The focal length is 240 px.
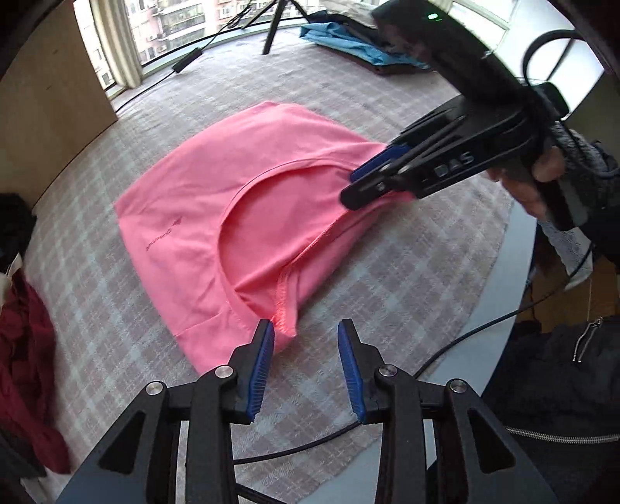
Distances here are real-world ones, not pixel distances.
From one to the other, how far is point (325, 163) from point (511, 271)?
257 millimetres

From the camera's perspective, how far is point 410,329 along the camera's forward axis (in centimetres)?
18.0

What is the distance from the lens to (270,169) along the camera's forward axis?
193mm

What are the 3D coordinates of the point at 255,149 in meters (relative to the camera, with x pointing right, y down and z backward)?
(-0.047, -0.105, -0.203)

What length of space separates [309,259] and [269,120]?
0.158 metres

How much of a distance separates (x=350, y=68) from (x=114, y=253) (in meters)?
0.475

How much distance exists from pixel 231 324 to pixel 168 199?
133 millimetres

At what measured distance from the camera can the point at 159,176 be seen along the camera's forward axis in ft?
0.637

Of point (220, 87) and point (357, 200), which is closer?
point (357, 200)

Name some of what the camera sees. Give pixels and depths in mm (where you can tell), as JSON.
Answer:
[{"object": "pink T-shirt", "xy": [216, 202], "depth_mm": 190}, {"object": "tripod", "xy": [272, 26]}]

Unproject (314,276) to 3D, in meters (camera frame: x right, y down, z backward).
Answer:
(0.007, 0.010, -0.176)

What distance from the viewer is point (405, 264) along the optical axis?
0.657 feet

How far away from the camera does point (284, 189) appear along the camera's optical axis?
0.619 feet

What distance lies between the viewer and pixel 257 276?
6.55 inches

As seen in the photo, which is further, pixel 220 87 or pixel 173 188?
pixel 220 87

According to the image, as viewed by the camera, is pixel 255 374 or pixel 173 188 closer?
pixel 255 374

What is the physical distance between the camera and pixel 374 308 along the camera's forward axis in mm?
184

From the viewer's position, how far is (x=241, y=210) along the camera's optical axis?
0.597 ft
